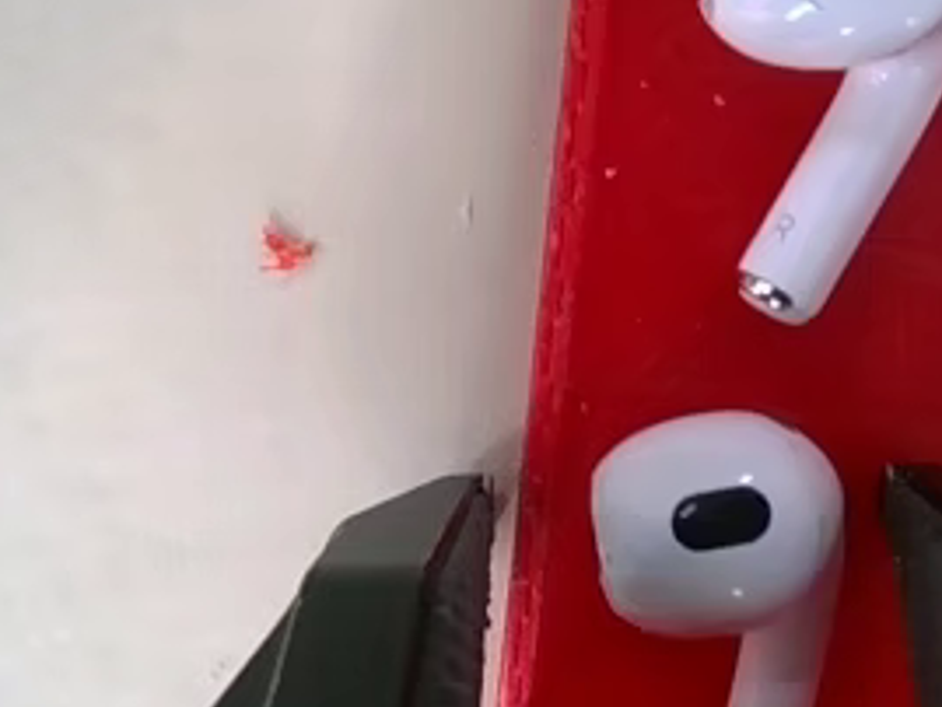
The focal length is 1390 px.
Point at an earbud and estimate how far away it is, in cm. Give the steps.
Location: (716, 505)
Endpoints: (614, 607), (831, 607)
Apparent span = 831 - 614 = 217 px
Actual span ~ 1.5 cm
Depth = focal length * actual span / apparent span = 1390 * 1.5 / 217 = 9.6 cm
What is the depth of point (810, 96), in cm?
9.4
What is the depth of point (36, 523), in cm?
10.7
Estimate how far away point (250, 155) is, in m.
0.10
